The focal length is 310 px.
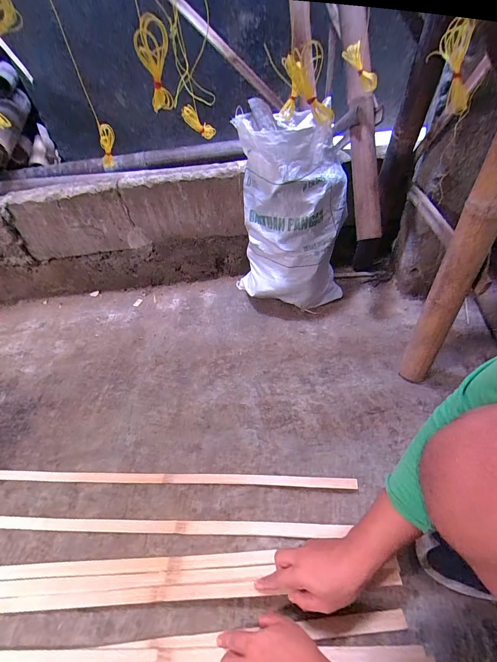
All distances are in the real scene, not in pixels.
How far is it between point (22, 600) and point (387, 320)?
98.0 centimetres

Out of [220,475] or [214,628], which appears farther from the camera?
[220,475]

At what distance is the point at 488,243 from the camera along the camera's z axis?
487mm

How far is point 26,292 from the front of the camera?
3.532 ft

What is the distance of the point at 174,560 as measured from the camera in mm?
546

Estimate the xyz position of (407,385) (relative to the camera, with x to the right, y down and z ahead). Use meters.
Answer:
(0.368, 0.127, 0.726)

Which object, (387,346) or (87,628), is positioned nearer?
(87,628)

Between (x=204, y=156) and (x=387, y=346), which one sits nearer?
(x=387, y=346)

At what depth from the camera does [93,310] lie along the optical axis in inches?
40.29

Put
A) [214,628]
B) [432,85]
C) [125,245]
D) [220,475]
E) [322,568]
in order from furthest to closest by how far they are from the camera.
[125,245] > [432,85] > [220,475] > [214,628] > [322,568]

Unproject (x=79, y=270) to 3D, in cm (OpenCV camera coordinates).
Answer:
(-54.7, -19.5, 101.4)

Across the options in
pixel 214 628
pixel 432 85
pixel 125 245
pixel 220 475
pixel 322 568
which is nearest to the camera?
pixel 322 568

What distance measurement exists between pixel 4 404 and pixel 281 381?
72.2 centimetres

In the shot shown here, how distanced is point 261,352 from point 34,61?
107.1 centimetres

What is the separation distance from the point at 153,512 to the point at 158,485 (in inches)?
1.90

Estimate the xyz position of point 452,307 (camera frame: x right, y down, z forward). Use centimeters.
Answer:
(37.7, -4.4, 57.8)

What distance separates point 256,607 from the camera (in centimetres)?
49.1

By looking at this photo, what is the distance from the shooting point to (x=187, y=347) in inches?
34.68

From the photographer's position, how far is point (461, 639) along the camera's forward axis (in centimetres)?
44.1

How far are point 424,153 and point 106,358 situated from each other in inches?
39.00

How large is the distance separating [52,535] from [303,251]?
0.798 metres

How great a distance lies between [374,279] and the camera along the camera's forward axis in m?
0.999

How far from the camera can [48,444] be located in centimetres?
72.8
